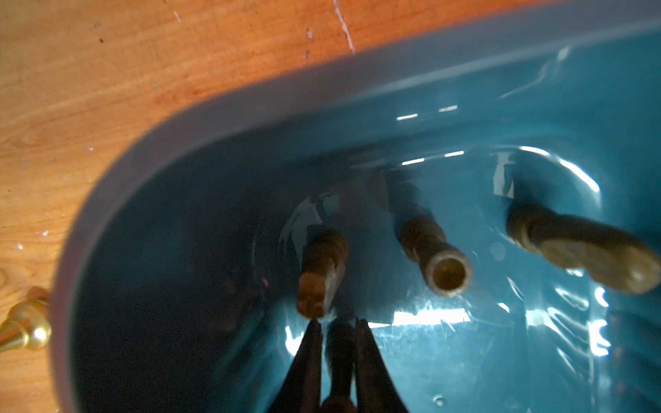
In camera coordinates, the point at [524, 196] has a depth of 86 millimeters.
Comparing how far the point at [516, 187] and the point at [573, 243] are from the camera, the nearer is the point at [573, 243].
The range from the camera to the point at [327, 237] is 92 millimeters.
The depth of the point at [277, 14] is 88 millimeters.
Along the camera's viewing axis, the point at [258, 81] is 93 millimeters out.
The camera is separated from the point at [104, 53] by 98 millimeters.
